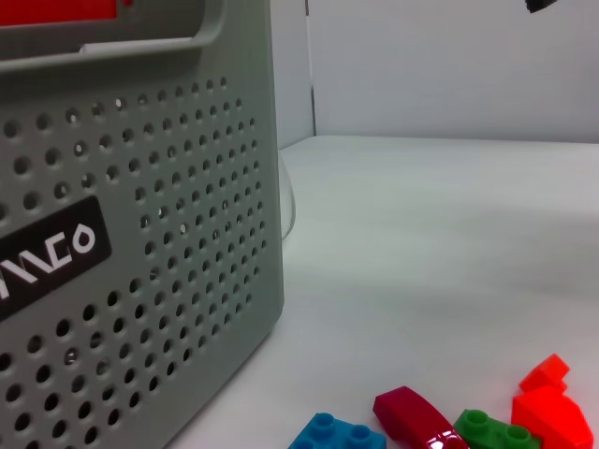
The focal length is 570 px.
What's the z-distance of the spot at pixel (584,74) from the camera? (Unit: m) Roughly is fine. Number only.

0.67

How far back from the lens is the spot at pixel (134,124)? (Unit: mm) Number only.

193

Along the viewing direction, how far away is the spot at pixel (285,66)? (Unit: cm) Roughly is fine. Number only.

76

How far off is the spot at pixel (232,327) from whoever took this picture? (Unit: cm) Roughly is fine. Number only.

26

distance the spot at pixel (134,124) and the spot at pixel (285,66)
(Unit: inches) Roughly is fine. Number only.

23

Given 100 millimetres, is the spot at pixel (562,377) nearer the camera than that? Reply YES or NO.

NO

